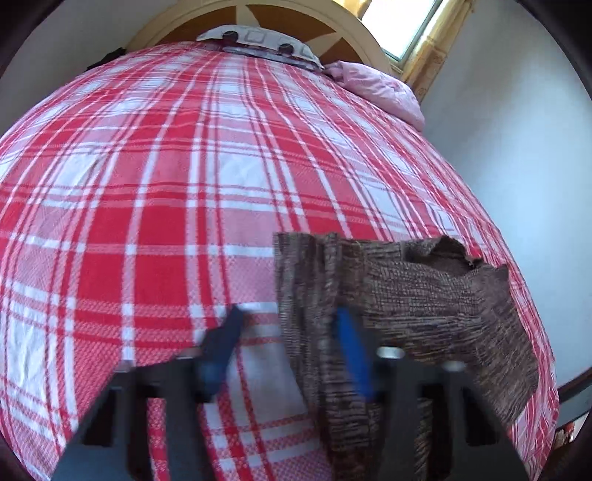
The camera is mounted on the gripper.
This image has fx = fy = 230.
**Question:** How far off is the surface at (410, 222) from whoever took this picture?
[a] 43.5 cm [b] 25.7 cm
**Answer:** b

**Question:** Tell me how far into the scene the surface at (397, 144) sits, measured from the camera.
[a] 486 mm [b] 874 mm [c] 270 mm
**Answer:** a

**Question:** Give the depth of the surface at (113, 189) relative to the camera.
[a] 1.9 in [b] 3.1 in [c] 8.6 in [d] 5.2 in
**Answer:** d

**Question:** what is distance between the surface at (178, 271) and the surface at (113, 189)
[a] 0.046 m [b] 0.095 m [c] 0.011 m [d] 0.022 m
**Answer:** b

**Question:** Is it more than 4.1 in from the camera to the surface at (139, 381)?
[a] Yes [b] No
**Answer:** b

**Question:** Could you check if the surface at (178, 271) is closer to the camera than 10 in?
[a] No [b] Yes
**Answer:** b

